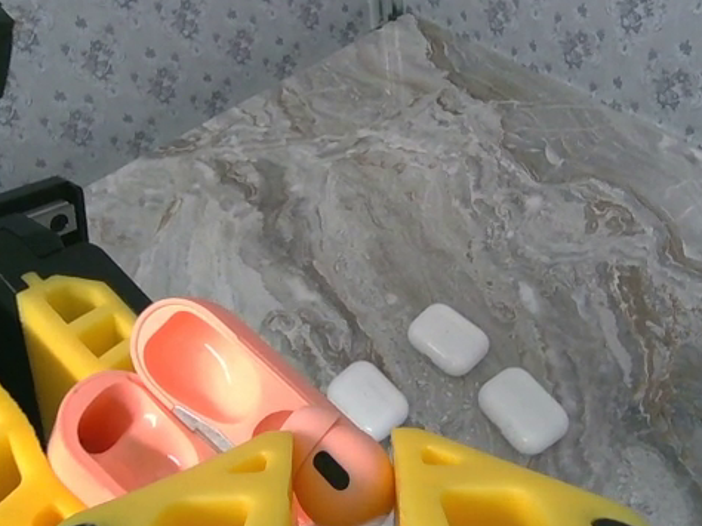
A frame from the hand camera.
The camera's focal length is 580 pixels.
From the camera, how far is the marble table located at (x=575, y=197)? Relative to the camera, the marble table located at (x=575, y=197) sits at a depth of 551 mm.
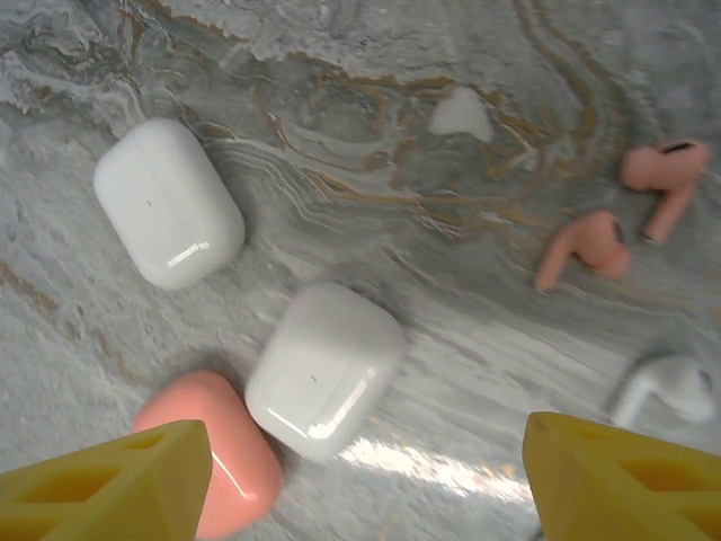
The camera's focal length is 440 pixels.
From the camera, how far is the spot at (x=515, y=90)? Relative to the camera, the spot at (x=515, y=90) sits at a depth of 150 mm.
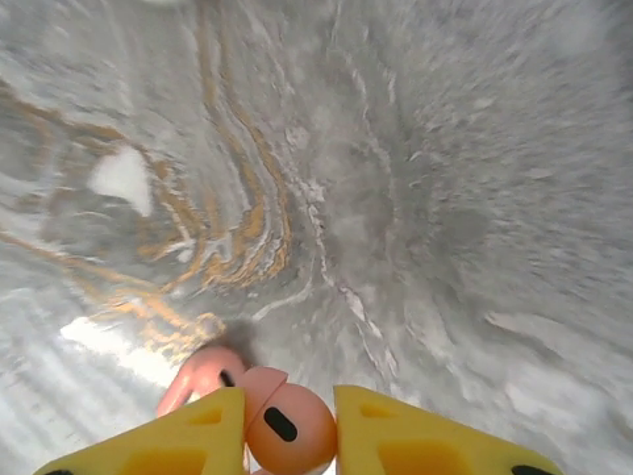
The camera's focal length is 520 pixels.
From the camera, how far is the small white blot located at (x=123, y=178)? Relative to the camera, the small white blot located at (x=123, y=178) sits at a depth of 150 mm.
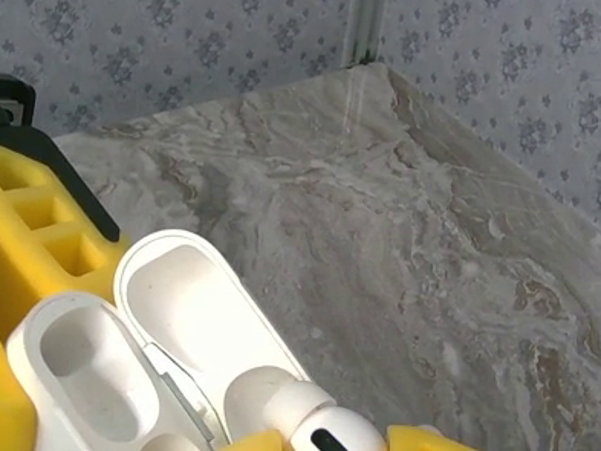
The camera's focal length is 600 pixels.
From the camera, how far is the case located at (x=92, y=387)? Relative to the camera, the case located at (x=92, y=387) sits at a depth of 107 mm.
